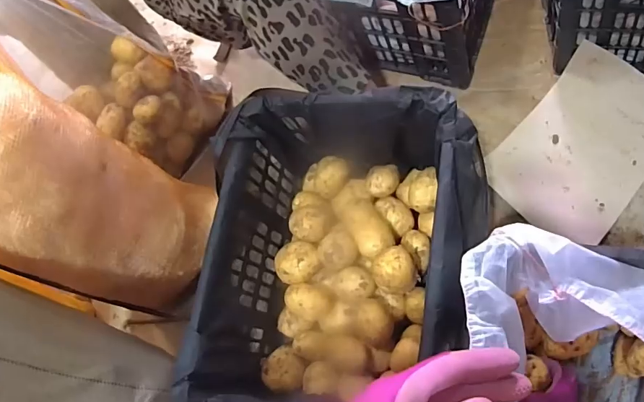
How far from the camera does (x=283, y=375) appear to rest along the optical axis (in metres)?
0.741

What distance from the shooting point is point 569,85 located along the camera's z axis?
782 millimetres

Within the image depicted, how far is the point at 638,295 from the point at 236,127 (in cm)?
61.1

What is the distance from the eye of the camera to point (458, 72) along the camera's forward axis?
0.858m

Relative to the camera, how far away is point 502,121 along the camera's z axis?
82.9 cm

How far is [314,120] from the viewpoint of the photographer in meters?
0.699

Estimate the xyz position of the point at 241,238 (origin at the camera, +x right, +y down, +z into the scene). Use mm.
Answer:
(-126, 60, 686)

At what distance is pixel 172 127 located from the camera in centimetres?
91.9

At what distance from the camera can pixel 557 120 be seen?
30.93 inches

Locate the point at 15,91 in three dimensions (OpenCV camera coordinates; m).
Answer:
(-0.380, -0.127, 0.439)

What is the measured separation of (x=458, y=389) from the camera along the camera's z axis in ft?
0.798

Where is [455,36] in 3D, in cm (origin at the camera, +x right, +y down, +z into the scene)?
(24.9, -30.2, 75.7)

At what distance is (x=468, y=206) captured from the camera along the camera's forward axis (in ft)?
1.936
